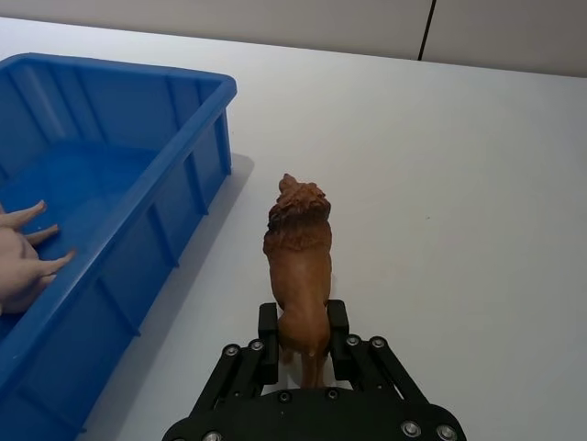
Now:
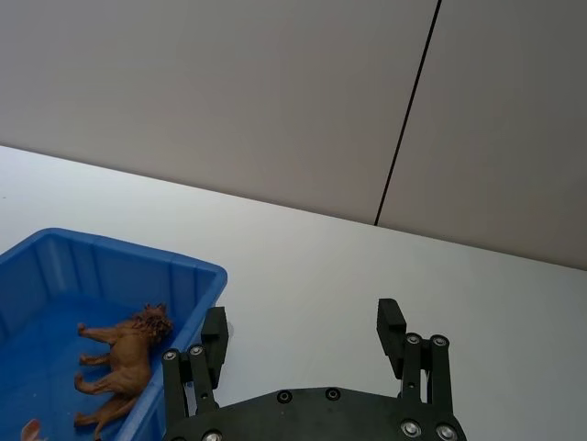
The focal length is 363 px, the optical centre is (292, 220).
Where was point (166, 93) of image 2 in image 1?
out of view
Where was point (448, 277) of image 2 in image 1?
[513, 105]
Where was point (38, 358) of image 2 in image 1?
[41, 197]
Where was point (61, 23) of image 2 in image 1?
out of view
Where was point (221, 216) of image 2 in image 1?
[235, 64]
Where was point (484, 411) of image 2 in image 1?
[563, 228]
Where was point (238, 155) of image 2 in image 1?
out of view
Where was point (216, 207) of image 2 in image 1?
[229, 56]
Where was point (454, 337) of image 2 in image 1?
[522, 160]
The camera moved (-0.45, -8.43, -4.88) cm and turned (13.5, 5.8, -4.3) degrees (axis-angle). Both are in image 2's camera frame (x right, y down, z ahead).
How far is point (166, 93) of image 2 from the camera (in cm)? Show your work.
Same point in image 1: out of view, so can't triangulate
Estimated depth: about 51.6 cm
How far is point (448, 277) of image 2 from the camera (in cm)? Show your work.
Same point in image 1: (513, 105)
Lens distortion: small
Corrected for the turn = (513, 105) rotated by (-13.5, -5.8, 4.3) degrees = (462, 211)
Disparity in y = 211 - 277 = -66 px
Pixels from centre = 211 - 220 = -9 px
Depth = (focal length * move down - pixels from centre * move ahead) / disparity = (363 * (-8.43) - (-9) * (-4.88)) / (-66) = (-3060.09 - 43.92) / (-66) = -3104.01 / (-66) = 47.0 cm
